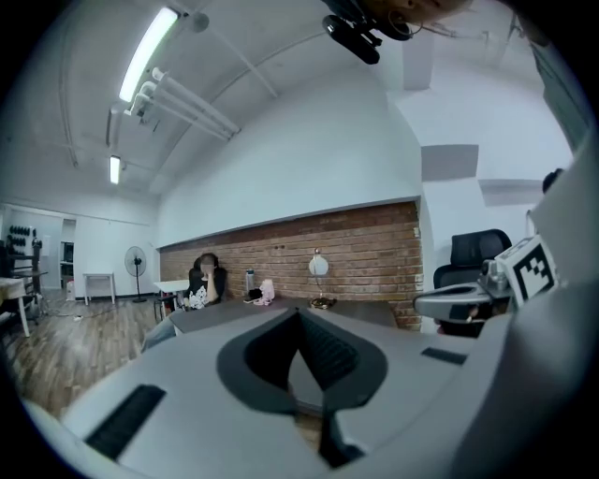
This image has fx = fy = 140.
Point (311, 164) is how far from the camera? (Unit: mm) ~1027 millimetres
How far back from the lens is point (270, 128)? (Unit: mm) ~1288 millimetres
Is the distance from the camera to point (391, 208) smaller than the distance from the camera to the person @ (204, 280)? yes
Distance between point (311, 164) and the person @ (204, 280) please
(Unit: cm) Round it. ~150 centimetres
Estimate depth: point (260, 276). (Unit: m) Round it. ~1.32 metres
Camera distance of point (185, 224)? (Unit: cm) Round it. ~196 centimetres
